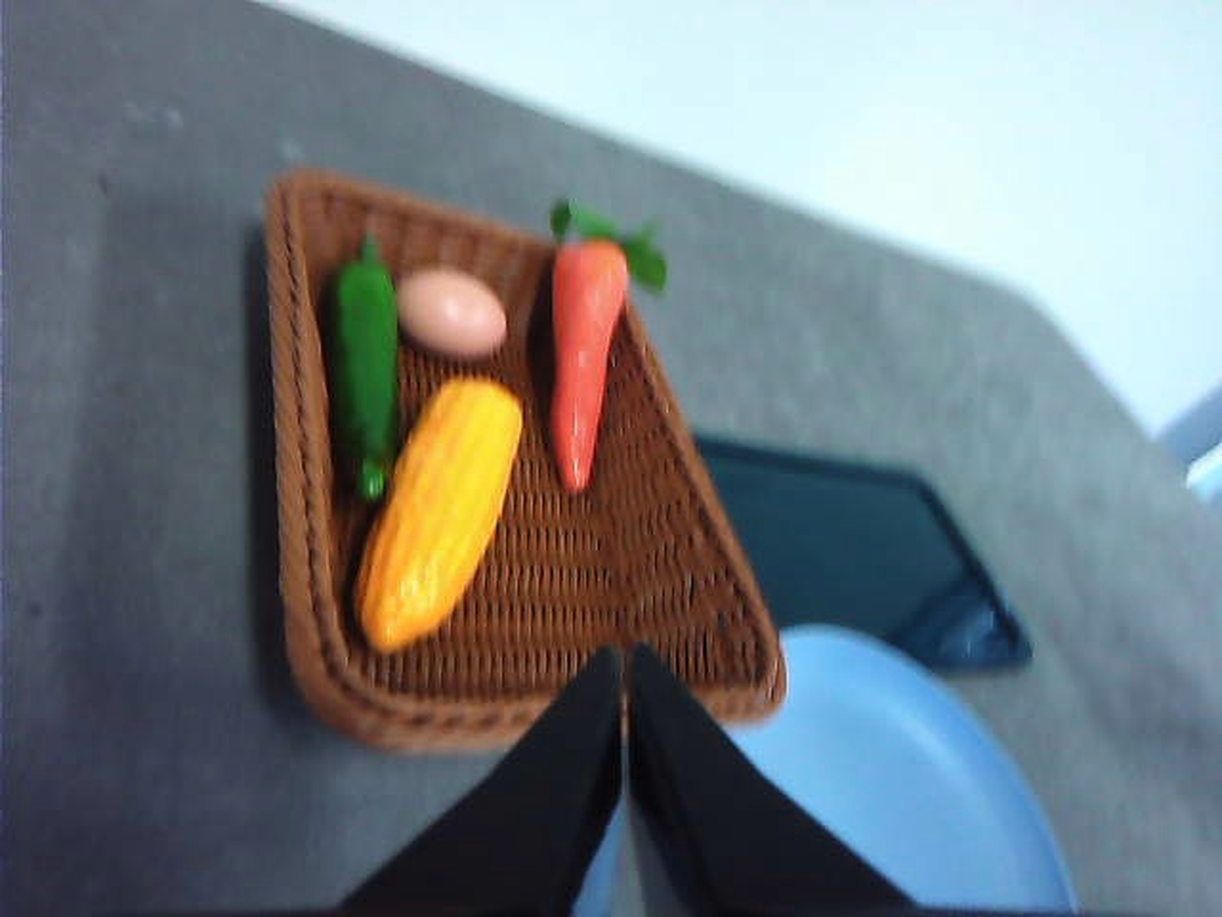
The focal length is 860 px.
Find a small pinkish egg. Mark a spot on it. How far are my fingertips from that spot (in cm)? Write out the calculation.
Where the fingertips would meet: pixel (632, 667), depth ~ 12.3 cm
Small pinkish egg: pixel (453, 312), depth ~ 43.3 cm
Ahead = object depth - fingertip depth = 43.3 - 12.3 = 31.0 cm
Right of the fingertips ~ -8.7 cm
Down from the fingertips ~ -10.3 cm
Total distance = sqrt(ahead**2 + right**2 + down**2) = sqrt(31.0**2 + (-8.7)**2 + (-10.3)**2) = 33.8 cm
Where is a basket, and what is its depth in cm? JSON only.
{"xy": [575, 575], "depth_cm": 40.7}
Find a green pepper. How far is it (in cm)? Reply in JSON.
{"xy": [365, 365], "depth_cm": 38.8}
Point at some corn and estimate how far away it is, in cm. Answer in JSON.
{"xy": [436, 509], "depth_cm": 33.0}
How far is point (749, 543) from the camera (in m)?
0.50
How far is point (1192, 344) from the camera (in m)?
1.38
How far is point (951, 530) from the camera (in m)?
0.63
